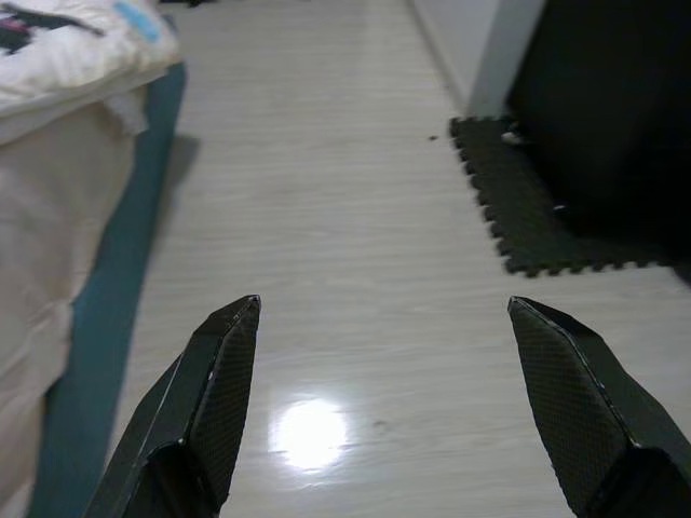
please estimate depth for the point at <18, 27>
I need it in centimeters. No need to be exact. Roughly 64 cm.
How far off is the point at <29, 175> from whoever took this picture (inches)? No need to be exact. Looks like 24 in.
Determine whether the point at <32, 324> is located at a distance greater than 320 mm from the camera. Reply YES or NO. YES
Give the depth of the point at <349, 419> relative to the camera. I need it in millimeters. Maybe 799 mm.
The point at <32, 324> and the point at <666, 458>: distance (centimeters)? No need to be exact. approx 73 cm
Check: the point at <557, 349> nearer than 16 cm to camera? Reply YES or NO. YES
